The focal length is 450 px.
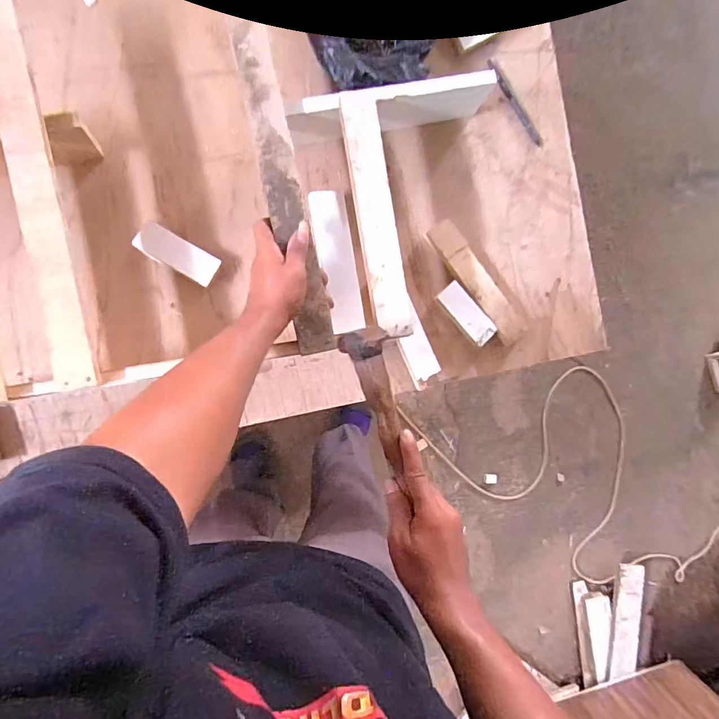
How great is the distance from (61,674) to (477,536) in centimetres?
140.9

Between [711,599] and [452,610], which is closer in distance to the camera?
[452,610]

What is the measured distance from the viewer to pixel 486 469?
1459 mm

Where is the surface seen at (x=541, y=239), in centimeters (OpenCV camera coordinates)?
(27.9, -18.4, 68.7)

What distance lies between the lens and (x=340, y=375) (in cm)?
62.1

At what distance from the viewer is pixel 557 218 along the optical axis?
0.695 metres

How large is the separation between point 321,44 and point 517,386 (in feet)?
3.778

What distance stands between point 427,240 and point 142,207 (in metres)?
0.389

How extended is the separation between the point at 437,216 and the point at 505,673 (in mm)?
568

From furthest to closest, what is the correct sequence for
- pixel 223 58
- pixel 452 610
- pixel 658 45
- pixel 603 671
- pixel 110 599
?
pixel 658 45 → pixel 603 671 → pixel 223 58 → pixel 452 610 → pixel 110 599

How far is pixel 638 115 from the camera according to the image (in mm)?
1595

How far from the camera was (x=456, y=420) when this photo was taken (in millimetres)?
1490

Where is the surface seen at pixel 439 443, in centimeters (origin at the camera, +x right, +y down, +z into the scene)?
(25.8, 27.1, 144.7)

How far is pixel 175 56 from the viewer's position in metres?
0.600

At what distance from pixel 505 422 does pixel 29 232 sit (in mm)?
1334

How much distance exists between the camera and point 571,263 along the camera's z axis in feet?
2.317

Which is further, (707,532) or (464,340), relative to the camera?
(707,532)

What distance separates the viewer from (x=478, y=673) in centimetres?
40.2

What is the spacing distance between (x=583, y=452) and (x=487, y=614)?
598 millimetres

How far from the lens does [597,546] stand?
4.776 feet

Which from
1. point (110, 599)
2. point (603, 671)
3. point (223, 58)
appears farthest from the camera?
point (603, 671)

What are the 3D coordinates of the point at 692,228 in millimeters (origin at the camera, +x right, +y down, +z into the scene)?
(1134, -447, 1525)

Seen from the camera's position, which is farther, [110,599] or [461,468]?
[461,468]
